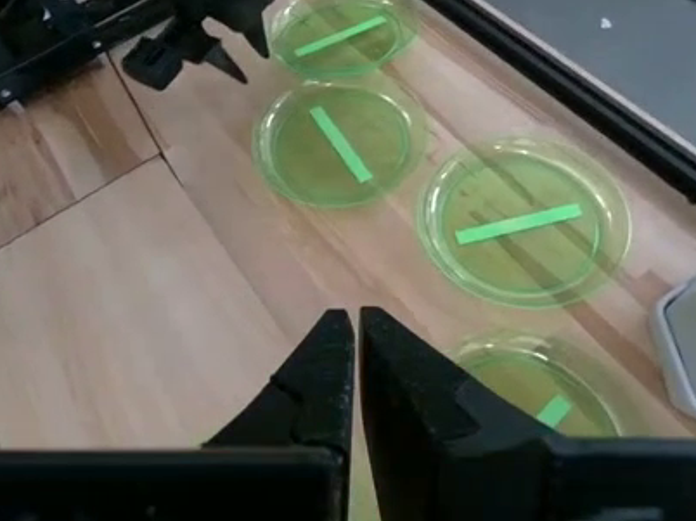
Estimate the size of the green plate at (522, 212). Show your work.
Actual size ≈ 16.1 cm
Edges: (418, 223), (629, 223)
Apparent size = 629 − 418 = 211 px
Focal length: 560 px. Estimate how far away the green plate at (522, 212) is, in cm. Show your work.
Depth = focal length × actual size / apparent size = 560 × 16.1 / 211 = 42.7 cm
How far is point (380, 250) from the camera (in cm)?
45.4
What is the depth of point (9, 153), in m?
0.569
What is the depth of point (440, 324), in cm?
41.5
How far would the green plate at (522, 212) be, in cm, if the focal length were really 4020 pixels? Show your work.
Depth = focal length × actual size / apparent size = 4020 × 16.1 / 211 = 306.7 cm
